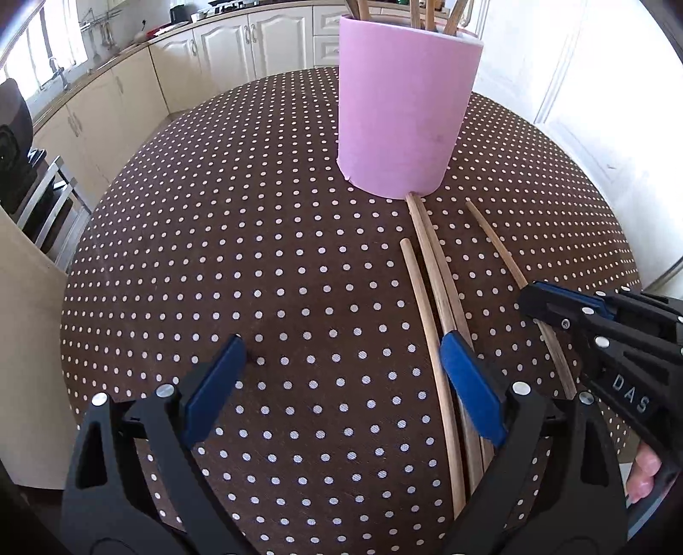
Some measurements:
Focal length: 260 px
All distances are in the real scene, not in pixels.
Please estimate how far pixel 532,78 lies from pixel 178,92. 191.2 cm
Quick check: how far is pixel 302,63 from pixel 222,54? 49.6 cm
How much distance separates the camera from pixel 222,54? 104.4 cm
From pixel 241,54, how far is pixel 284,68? 28.4 cm
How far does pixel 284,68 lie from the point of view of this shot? 118.6 cm
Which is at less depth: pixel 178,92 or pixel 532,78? Pixel 532,78
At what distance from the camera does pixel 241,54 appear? 106.7 cm
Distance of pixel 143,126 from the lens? 113.1 cm
